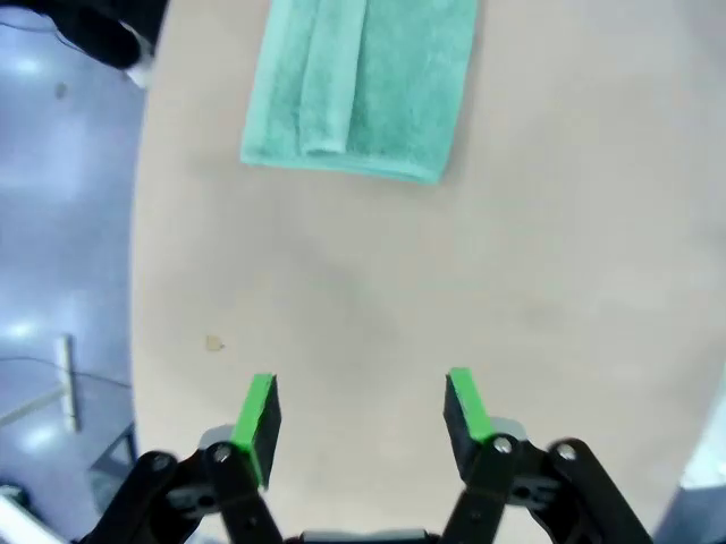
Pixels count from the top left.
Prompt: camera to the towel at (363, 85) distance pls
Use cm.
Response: 30 cm.

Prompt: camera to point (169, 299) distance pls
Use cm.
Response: 36 cm.

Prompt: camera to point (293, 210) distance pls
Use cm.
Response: 33 cm.

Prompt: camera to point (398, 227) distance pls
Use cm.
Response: 31 cm.

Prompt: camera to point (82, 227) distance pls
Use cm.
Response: 140 cm.

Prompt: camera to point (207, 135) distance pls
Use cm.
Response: 33 cm.

